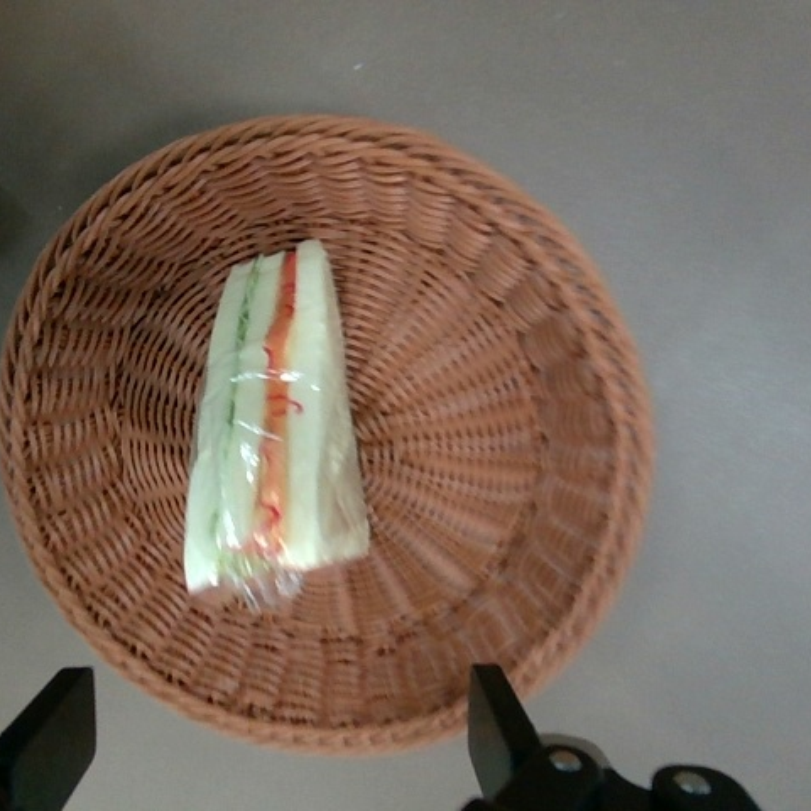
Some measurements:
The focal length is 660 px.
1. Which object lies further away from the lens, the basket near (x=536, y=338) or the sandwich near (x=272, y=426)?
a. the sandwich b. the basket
b.
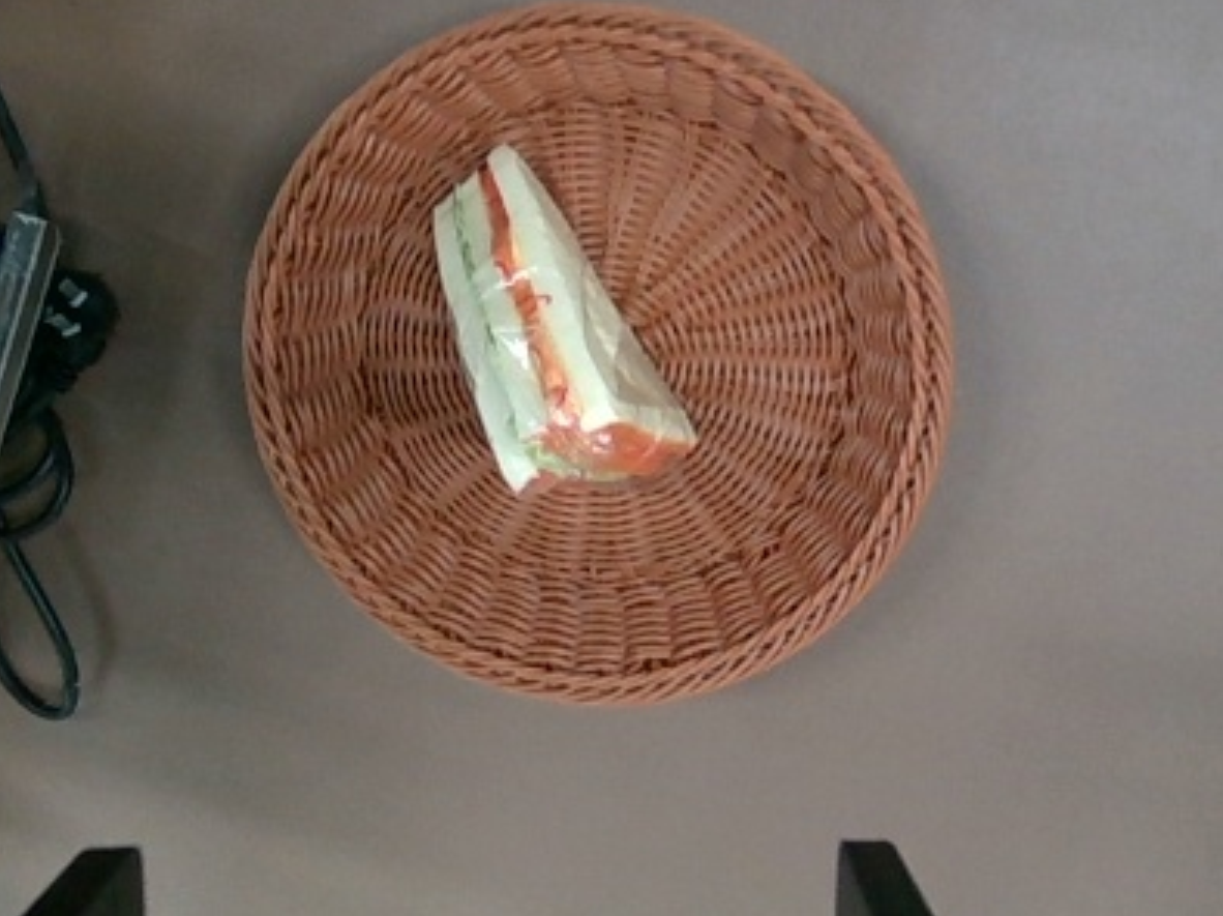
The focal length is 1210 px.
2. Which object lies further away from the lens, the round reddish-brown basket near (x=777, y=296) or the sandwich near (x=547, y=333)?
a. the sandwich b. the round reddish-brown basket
b.
